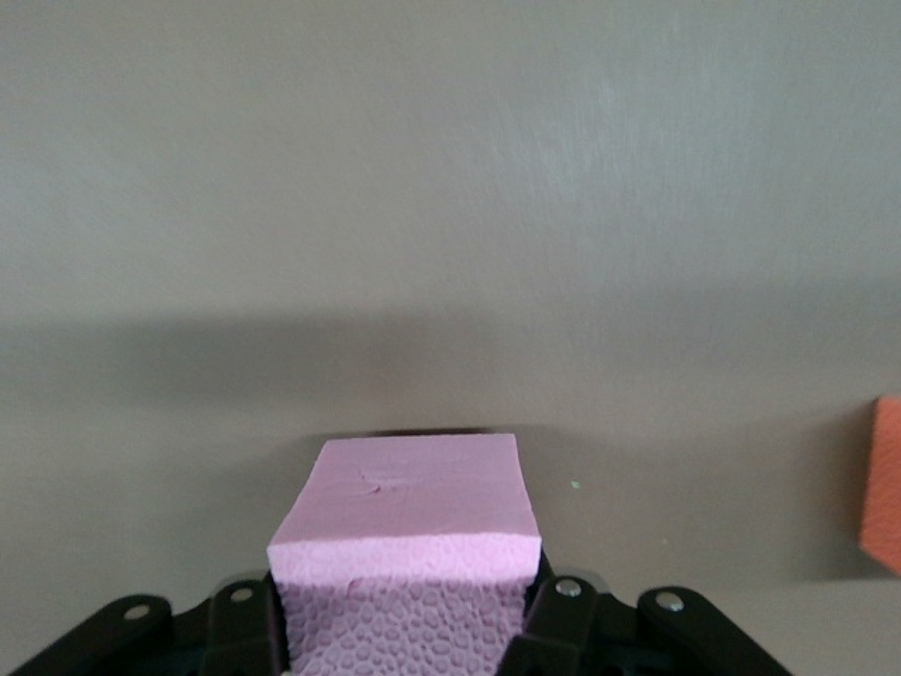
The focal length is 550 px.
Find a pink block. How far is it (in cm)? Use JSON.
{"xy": [404, 549], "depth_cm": 11.7}
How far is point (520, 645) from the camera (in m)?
0.089
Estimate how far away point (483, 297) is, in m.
0.186
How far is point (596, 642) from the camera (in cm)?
9.8
